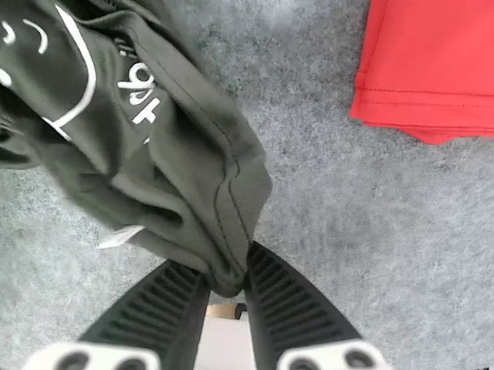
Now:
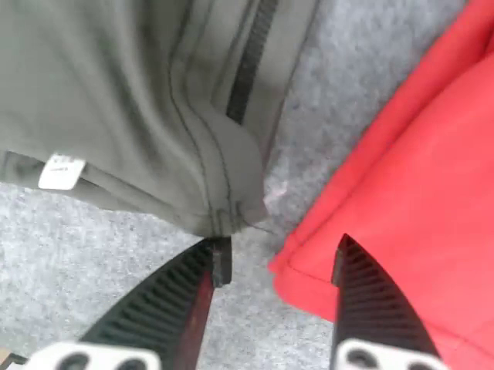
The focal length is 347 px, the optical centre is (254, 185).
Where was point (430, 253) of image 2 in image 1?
[466, 34]
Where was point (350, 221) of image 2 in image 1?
[394, 29]
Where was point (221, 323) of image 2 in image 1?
[330, 200]
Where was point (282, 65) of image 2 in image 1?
out of view
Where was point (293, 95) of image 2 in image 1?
out of view
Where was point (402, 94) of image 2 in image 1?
out of view
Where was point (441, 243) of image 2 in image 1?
[469, 22]
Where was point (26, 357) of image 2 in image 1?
hidden
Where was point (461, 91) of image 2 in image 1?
out of view
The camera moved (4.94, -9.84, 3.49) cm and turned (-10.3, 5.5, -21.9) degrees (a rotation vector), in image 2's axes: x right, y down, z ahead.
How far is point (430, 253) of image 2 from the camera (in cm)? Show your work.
Match in image 1: (466, 34)
Lens distortion: small
Without the rotation = (466, 34) rotated by (10.3, -5.5, 21.9) degrees = (489, 56)
Shift in y = 56 - 253 = -197 px
Pixels from centre = 56 - 185 = -129 px
Depth = (focal length * move down - pixels from centre * move ahead) / shift = (347 * (-9.84) - (-129) * 3.49) / (-197) = (-3414.48 - (-450.21)) / (-197) = -2964.27 / (-197) = 15.0 cm
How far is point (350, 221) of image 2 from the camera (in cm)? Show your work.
Match in image 1: (394, 29)
Lens distortion: small
Without the rotation = (394, 29) rotated by (10.3, -5.5, 21.9) degrees = (429, 20)
Shift in y = 20 - 221 = -201 px
Pixels from centre = 20 - 185 = -165 px
Depth = (focal length * move down - pixels from centre * move ahead) / shift = (347 * (-9.84) - (-165) * 3.49) / (-201) = (-3414.48 - (-575.85)) / (-201) = -2838.63 / (-201) = 14.1 cm
